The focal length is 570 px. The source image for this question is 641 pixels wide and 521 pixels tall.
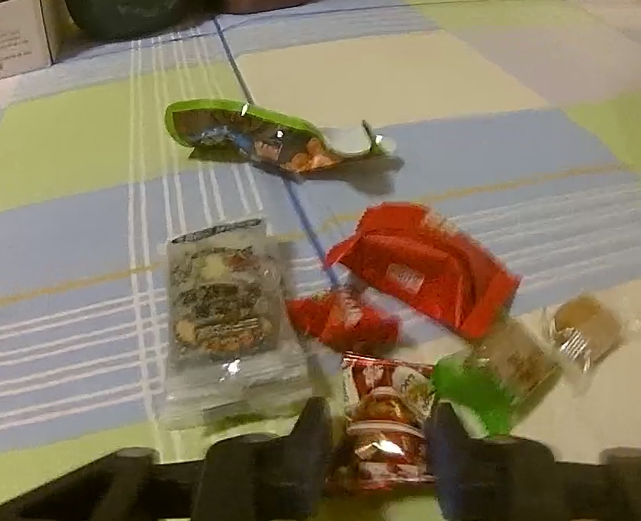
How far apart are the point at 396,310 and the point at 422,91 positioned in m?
0.19

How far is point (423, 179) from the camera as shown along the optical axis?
265mm

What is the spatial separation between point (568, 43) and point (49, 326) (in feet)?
1.36

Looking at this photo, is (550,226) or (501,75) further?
(501,75)

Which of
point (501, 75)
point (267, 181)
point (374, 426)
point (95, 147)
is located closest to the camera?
point (374, 426)

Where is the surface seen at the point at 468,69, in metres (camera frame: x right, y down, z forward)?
(0.098, -0.130, 0.363)

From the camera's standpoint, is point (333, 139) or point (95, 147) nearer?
point (333, 139)

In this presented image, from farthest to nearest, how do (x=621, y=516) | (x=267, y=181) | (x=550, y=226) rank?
(x=267, y=181)
(x=550, y=226)
(x=621, y=516)

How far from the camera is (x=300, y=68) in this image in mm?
375

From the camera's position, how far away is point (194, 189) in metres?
0.27

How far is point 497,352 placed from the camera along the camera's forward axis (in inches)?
6.55

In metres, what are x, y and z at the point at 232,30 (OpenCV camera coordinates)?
(-0.077, -0.191, 0.446)

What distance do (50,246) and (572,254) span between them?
0.23 meters

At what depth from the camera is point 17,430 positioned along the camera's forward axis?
169mm

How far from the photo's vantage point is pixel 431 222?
20.0cm

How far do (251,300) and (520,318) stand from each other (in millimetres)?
95

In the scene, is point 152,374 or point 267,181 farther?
point 267,181

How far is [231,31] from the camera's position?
0.44 meters

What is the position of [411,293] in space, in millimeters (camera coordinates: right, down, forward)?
(32, 11, 199)

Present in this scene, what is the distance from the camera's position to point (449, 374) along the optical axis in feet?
0.52

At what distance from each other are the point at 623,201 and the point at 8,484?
0.926ft

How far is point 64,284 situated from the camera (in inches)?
8.76

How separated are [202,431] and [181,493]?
0.08 meters
